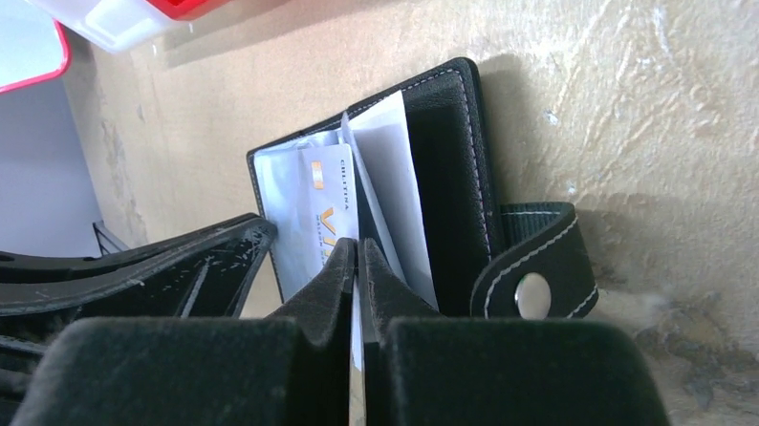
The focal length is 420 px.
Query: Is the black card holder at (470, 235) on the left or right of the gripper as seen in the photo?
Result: right
